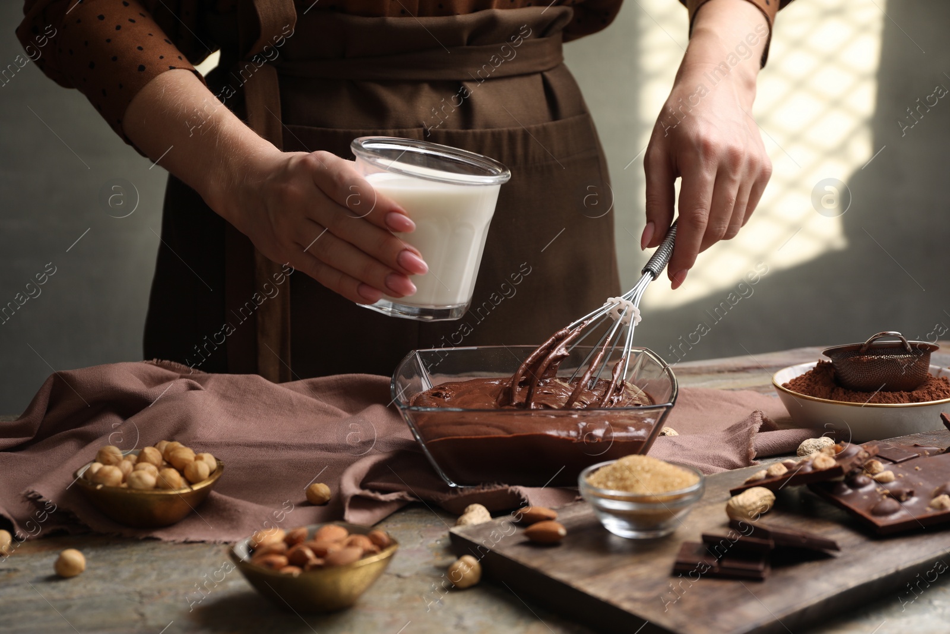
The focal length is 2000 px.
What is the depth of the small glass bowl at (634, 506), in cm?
112.9
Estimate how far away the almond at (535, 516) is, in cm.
115.6
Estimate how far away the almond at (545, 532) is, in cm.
113.2
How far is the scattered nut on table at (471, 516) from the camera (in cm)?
119.7
